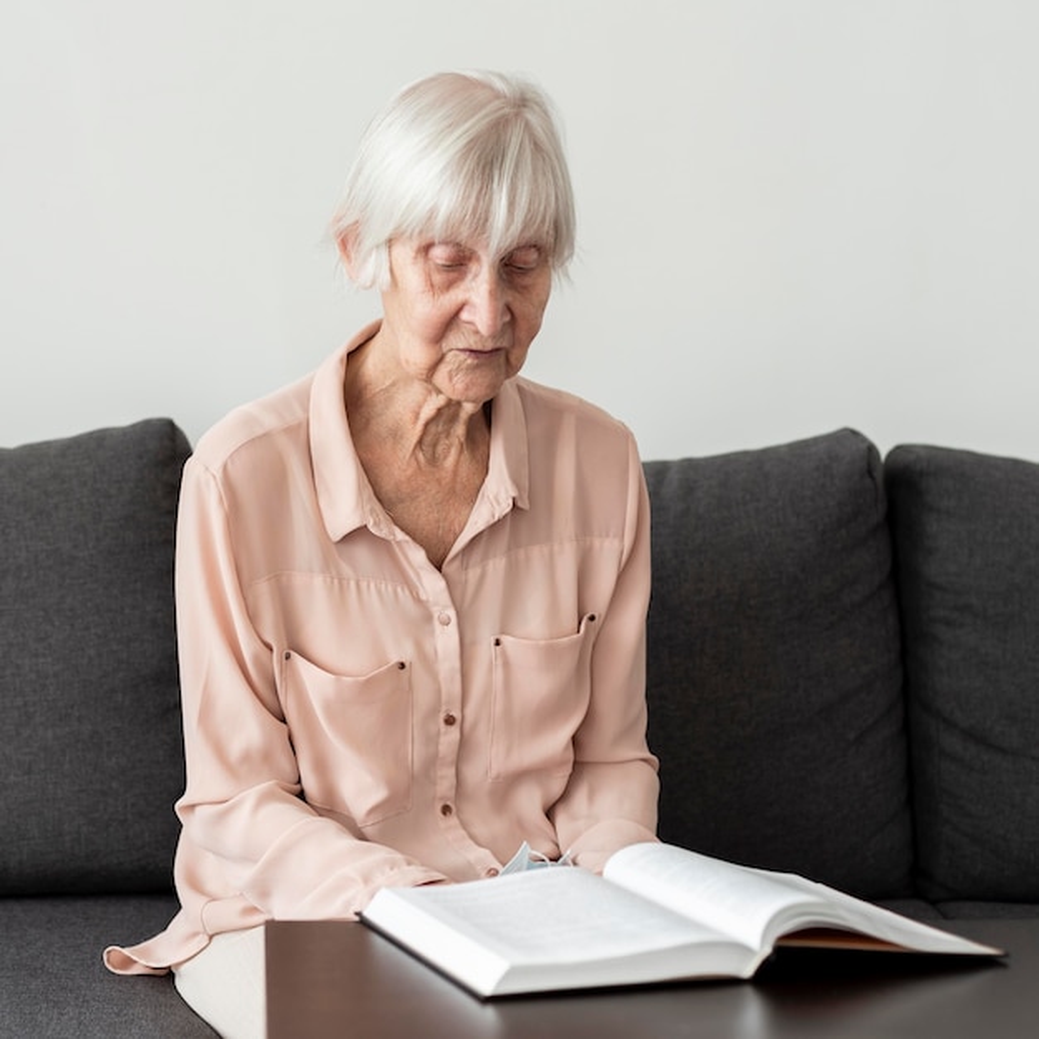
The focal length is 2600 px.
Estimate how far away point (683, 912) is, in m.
1.552
